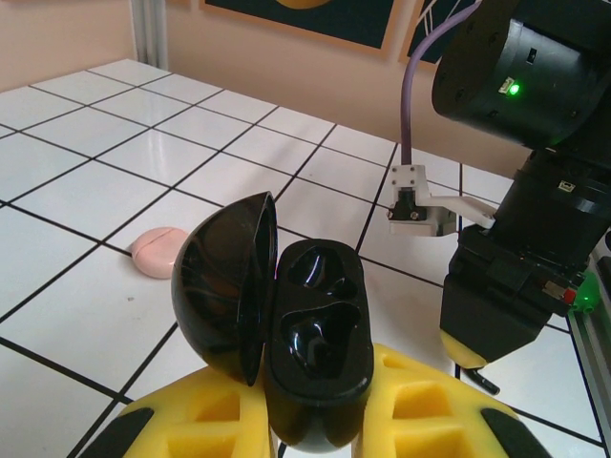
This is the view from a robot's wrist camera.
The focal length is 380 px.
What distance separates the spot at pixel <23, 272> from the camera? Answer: 278 millimetres
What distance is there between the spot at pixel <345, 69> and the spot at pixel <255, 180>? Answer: 305 millimetres
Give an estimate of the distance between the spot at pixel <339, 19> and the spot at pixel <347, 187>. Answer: 304 millimetres
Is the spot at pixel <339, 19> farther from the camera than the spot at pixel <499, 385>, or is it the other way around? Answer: the spot at pixel <339, 19>
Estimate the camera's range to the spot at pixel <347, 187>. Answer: 455 millimetres
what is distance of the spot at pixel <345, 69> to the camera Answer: 617 millimetres
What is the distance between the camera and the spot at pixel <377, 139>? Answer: 582 millimetres
